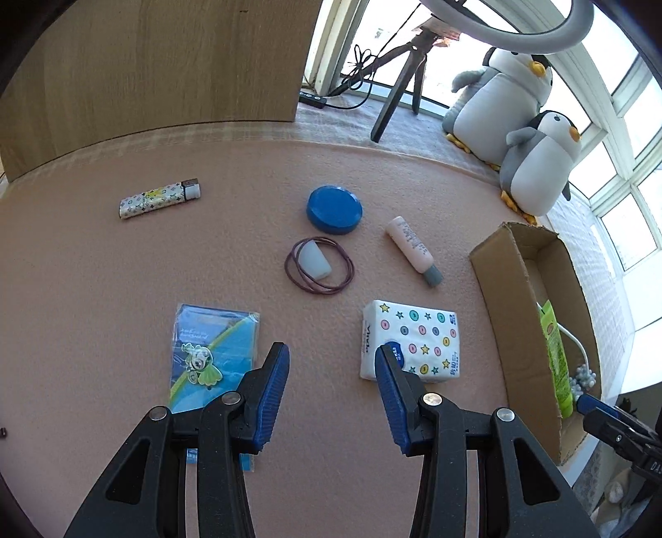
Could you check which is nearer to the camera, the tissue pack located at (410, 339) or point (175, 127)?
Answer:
The tissue pack located at (410, 339)
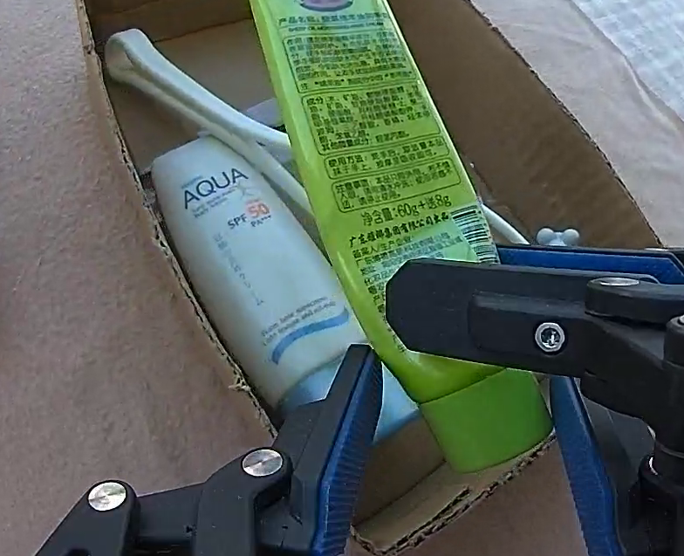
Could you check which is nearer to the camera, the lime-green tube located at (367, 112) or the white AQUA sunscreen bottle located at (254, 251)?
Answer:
The lime-green tube
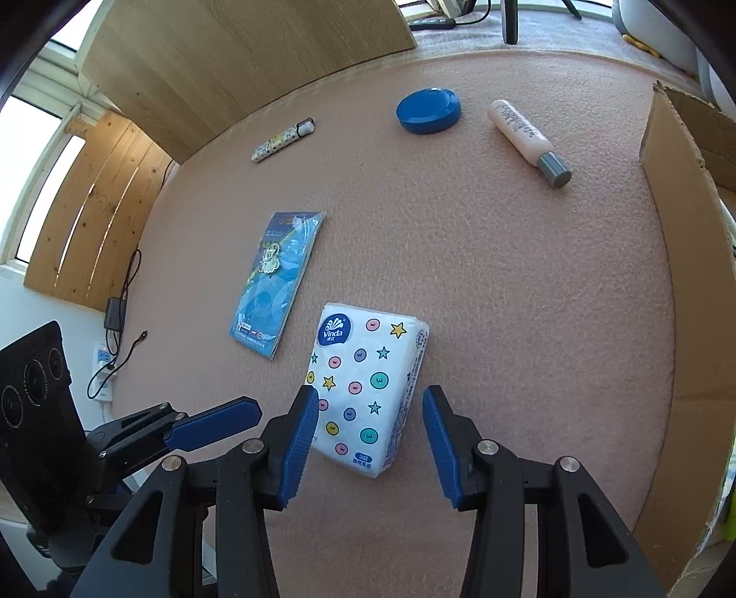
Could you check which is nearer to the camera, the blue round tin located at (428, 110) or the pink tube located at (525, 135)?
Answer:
The pink tube
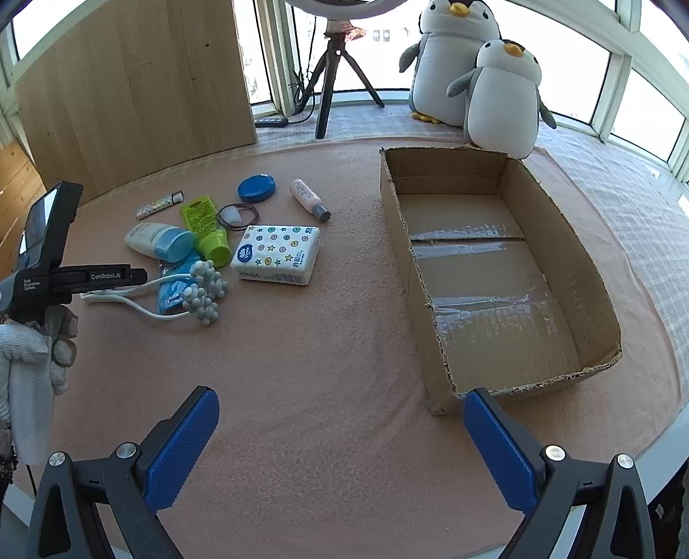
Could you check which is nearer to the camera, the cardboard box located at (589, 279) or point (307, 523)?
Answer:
Point (307, 523)
